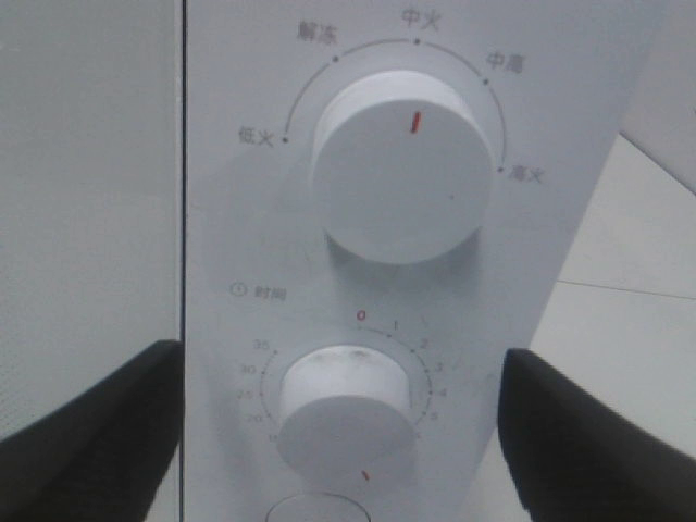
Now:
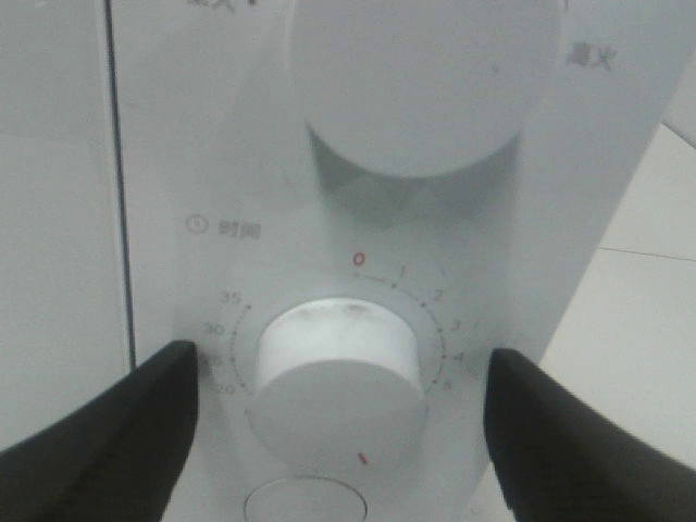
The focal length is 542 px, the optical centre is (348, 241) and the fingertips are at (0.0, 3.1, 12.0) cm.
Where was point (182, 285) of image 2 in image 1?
[224, 335]
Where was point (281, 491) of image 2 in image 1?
[298, 505]
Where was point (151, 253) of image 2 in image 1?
[202, 311]
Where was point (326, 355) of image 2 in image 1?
[336, 392]
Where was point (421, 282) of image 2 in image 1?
[410, 333]
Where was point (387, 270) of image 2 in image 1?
[383, 324]
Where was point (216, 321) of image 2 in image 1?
[250, 363]
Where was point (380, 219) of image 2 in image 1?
[377, 285]
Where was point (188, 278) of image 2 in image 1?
[229, 330]
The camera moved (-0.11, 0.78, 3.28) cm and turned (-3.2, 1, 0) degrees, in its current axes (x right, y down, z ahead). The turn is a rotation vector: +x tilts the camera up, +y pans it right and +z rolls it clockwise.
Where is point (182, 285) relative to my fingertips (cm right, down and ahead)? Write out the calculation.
Same point in image 1: (224, 335)
Lens distortion: small
With the camera's turn undone = (224, 335) rotated by (3.2, -1, 0) degrees = (215, 304)
Disparity in x = 215 − 182 = 33 px
Pixels from centre = 215 − 348 = -133 px
Depth = (focal length × move right − pixels from centre × move ahead) / disparity = (542 × (-0.11) − (-133) × 3.28) / 33 = (-59.62 − (-436.24)) / 33 = 376.62 / 33 = 11.4 cm
Right of the camera = (x − centre x) × depth / focal length = (182 − 348) × 11.4 / 542 = -3.5 cm
Down from the camera = (y − centre y) × depth / focal length = (285 − 241) × 11.4 / 542 = 0.9 cm
Offset = (right, down, depth) − fingertips = (-3.5, 0.9, 11.4) − (0.0, 3.1, 12.0) = (-3.5, -2.2, -0.6) cm
Between the fingers? no
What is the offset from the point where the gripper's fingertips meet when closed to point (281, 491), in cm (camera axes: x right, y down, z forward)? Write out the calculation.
Same point in image 1: (298, 505)
Lens distortion: small
With the camera's turn undone = (298, 505) rotated by (3.2, -1, 0) degrees = (290, 469)
Disparity in y = 469 − 491 = -22 px
Pixels from centre = 469 − 241 = 228 px
Depth = (focal length × move down − pixels from centre × move ahead) / disparity = (542 × 0.78 − 228 × 3.28) / (-22) = (422.76 − 747.84) / (-22) = -325.08 / (-22) = 14.8 cm
Right of the camera = (x − centre x) × depth / focal length = (281 − 348) × 14.8 / 542 = -1.8 cm
Down from the camera = (y − centre y) × depth / focal length = (491 − 241) × 14.8 / 542 = 6.8 cm
Offset = (right, down, depth) − fingertips = (-1.8, 6.8, 14.8) − (0.0, 3.1, 12.0) = (-1.8, 3.7, 2.8) cm
Between the fingers? no
